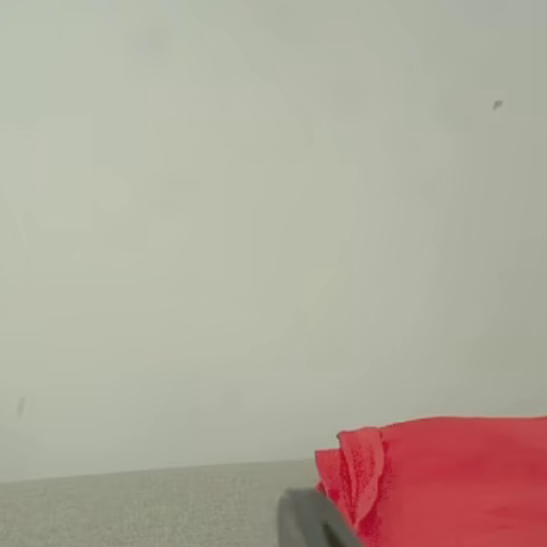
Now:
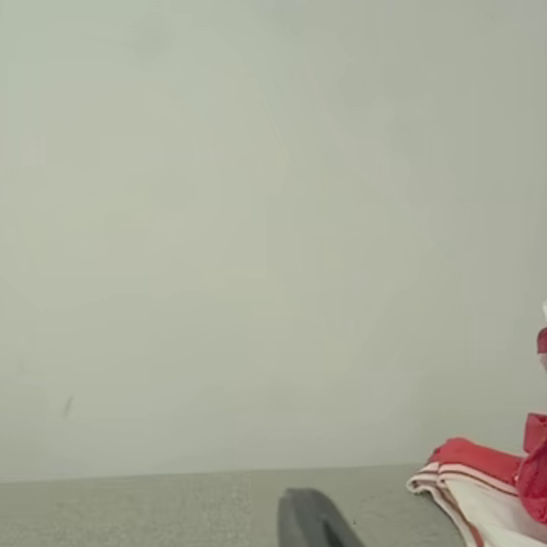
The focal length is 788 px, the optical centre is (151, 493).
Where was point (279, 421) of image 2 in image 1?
[225, 419]
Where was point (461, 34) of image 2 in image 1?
[384, 39]
